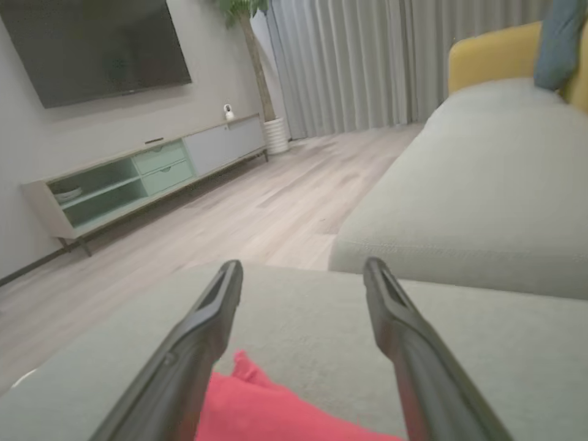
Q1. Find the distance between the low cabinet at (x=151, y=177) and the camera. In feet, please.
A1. 7.1

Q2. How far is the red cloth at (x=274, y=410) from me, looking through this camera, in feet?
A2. 0.6

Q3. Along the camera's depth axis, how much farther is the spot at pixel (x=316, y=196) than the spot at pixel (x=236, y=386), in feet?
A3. 5.5

